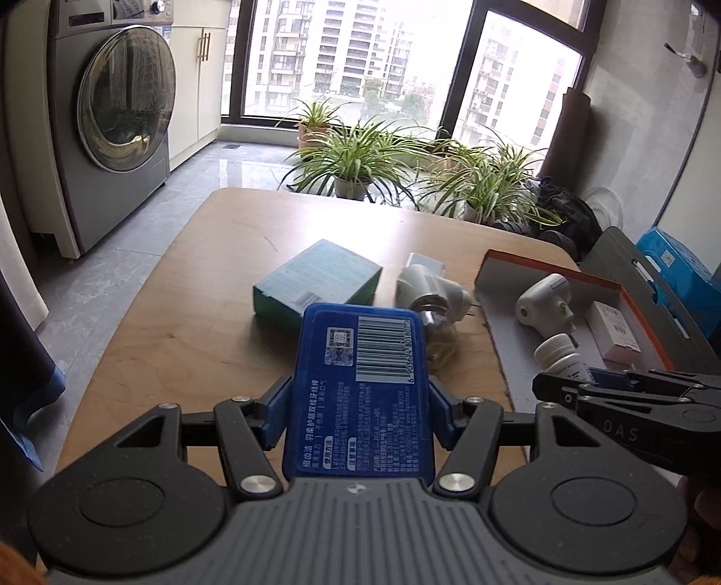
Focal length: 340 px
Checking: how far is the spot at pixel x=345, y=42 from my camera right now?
1.361 metres
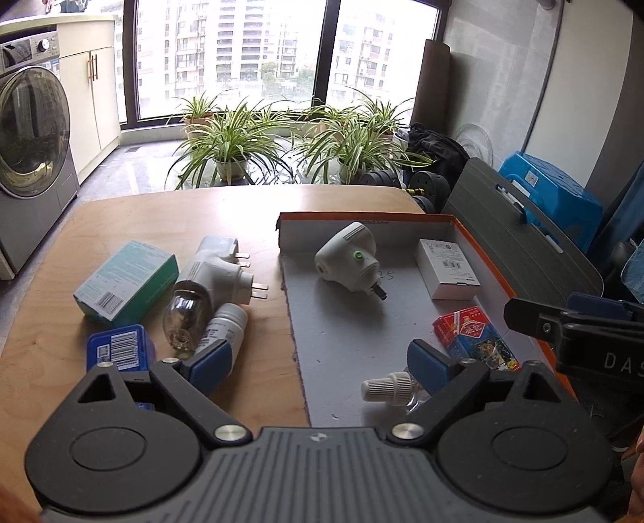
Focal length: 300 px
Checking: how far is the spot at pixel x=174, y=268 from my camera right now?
0.288 metres
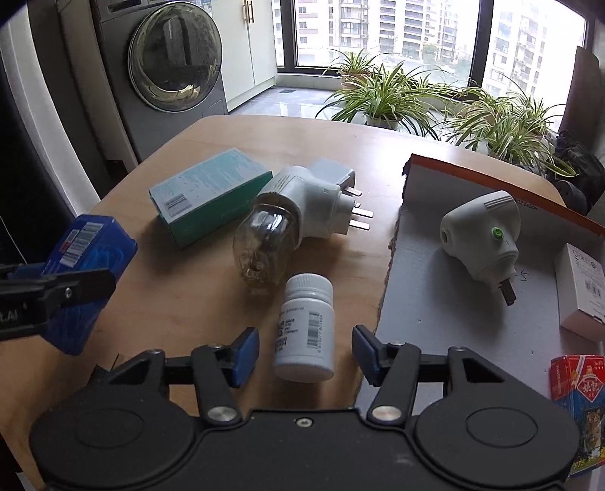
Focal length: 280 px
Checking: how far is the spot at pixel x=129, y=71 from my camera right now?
0.644 metres
